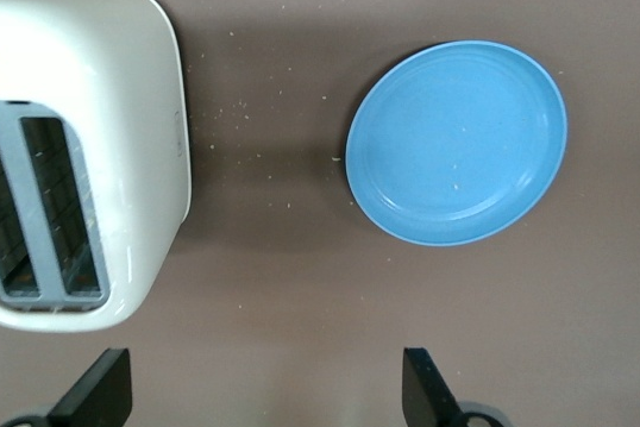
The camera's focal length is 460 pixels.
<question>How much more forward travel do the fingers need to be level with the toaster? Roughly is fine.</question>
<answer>0.13 m</answer>
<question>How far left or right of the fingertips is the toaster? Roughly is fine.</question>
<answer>0.15 m left</answer>
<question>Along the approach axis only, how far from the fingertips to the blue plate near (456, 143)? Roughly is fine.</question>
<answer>0.27 m</answer>
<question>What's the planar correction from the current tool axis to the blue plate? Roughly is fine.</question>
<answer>0.16 m right; 0.08 m up</answer>
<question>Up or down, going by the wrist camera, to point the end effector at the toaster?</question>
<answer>up</answer>
